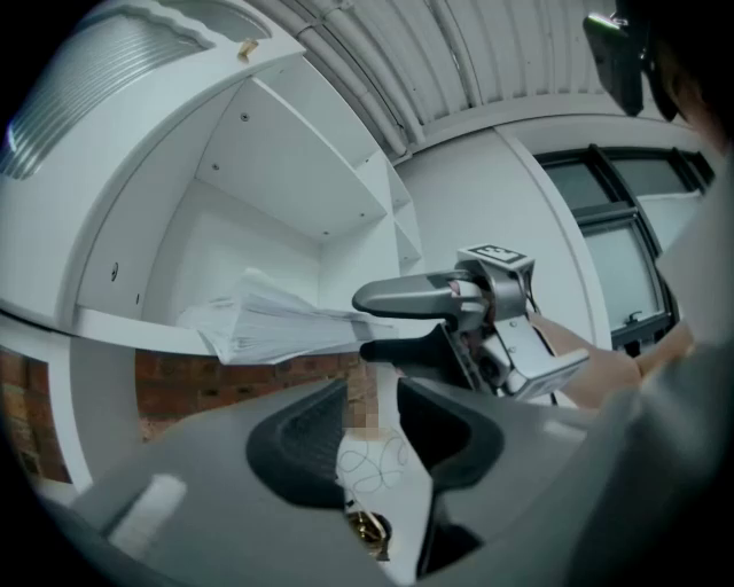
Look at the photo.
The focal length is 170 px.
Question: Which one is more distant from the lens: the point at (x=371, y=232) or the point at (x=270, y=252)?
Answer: point at (x=371, y=232)

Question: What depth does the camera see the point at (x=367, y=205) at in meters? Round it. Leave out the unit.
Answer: 0.39

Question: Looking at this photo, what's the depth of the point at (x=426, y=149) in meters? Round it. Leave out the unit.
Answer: 1.19

